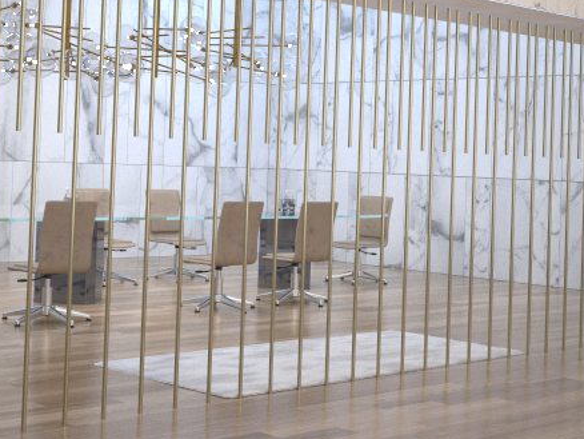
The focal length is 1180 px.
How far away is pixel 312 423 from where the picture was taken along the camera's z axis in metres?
6.30

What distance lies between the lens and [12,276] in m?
12.9

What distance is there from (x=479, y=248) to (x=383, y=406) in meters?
8.34

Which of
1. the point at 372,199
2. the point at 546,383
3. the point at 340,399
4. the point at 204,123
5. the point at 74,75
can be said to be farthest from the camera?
the point at 372,199

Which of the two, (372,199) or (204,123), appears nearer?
(204,123)

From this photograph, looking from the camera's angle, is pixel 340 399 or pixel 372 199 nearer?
pixel 340 399

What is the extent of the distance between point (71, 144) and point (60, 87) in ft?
30.8

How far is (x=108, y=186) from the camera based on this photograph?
51.1 ft

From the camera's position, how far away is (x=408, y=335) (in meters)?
9.57

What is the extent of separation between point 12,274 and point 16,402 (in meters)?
6.88

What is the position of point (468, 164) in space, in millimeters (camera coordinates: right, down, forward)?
(2227, -697, 15023)

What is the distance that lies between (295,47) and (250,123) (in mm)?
5746

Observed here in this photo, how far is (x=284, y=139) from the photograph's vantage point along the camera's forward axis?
56.9 ft

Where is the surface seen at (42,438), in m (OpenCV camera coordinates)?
(-1.20, 1.04, 5.72)

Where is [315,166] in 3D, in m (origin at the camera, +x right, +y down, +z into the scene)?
(0.33, -0.77, 16.92)

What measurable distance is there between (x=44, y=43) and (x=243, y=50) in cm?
611

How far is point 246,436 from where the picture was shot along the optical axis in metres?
5.94

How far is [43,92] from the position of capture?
14.8m

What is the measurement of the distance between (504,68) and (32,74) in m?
6.67

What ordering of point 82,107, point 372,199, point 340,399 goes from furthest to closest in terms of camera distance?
1. point 82,107
2. point 372,199
3. point 340,399

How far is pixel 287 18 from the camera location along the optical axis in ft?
56.7

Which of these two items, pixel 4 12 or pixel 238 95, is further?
pixel 4 12

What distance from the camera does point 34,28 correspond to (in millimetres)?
10130
